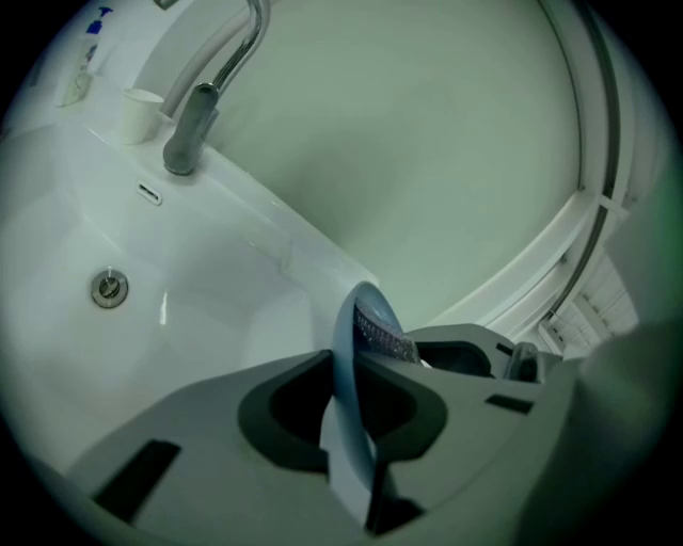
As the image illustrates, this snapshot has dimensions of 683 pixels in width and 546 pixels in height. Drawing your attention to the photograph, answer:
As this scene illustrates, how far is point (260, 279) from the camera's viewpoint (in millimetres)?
247

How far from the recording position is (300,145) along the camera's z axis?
1.065 feet

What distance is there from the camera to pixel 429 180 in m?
0.413

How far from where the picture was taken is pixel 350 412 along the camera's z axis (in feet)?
0.271

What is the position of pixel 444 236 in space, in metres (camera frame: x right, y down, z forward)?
(0.403, -0.139, 0.552)

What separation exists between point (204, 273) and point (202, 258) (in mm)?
23

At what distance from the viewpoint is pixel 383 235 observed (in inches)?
20.46

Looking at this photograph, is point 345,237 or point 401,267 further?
point 401,267

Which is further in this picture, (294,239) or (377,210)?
(377,210)

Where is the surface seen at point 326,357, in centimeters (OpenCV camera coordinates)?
(-0.9, 5.2, 9.1)

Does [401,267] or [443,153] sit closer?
[443,153]

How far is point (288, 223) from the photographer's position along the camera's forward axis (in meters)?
0.305

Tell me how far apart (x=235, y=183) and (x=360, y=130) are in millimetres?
313

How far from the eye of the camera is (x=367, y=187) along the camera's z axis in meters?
0.413

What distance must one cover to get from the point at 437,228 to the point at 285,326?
1.904 ft

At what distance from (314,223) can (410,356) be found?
1.406 ft

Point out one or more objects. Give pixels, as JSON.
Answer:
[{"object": "small white cup", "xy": [136, 111]}]

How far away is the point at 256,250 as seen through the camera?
237 mm
